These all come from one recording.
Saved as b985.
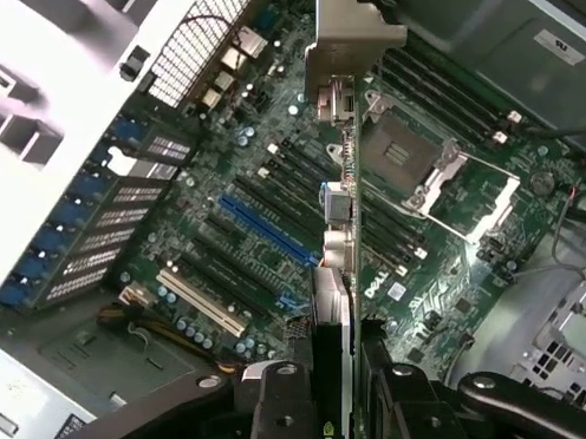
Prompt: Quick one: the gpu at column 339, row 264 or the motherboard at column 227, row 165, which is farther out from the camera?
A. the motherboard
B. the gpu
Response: A.

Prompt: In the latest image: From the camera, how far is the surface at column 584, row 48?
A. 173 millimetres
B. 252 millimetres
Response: B.

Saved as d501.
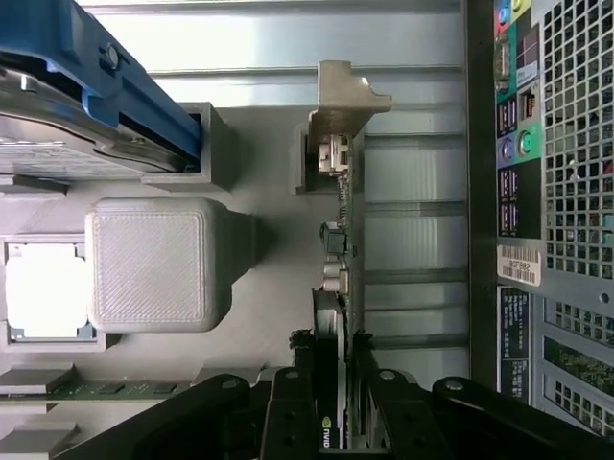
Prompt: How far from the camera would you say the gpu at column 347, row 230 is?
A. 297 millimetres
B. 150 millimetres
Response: B.

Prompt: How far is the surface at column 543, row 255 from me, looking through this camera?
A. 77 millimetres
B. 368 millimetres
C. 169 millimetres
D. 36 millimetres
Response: C.

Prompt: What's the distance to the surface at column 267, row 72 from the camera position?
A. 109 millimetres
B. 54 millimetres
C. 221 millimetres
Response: C.

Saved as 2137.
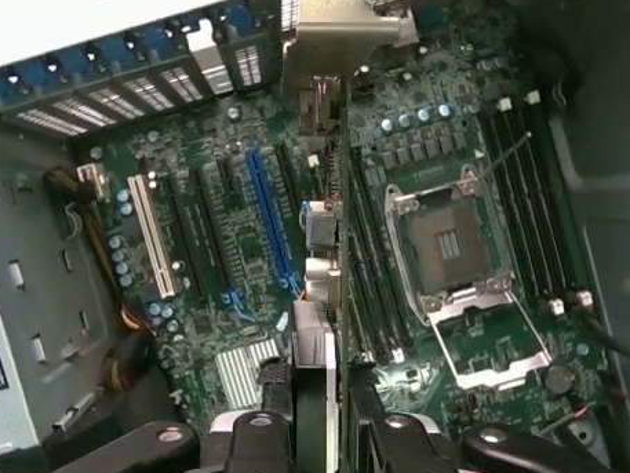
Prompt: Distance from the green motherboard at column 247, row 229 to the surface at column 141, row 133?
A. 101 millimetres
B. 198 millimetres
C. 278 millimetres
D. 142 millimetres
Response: A.

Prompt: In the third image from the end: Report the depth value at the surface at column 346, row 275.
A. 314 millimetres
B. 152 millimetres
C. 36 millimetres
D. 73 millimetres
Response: B.

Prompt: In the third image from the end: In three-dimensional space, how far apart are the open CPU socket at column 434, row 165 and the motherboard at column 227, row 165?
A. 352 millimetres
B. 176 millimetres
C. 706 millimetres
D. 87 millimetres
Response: B.

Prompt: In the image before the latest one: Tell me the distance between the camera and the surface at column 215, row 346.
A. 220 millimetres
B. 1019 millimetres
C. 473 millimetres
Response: A.

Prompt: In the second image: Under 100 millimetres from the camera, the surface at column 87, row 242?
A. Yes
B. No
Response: A.

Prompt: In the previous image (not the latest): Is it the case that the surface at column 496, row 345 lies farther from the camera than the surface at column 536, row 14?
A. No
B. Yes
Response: B.

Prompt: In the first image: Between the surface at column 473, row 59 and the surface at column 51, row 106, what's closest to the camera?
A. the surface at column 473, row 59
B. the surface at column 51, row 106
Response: A.

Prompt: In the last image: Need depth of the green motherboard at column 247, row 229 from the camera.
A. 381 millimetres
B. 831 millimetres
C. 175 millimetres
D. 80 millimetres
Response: A.

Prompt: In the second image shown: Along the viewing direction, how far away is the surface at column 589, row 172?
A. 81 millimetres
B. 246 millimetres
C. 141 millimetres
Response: C.

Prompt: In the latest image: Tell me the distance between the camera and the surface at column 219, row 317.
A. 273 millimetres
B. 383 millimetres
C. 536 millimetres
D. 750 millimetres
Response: B.

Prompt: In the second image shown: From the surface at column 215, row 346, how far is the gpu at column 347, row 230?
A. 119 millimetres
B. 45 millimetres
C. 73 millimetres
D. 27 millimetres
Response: A.

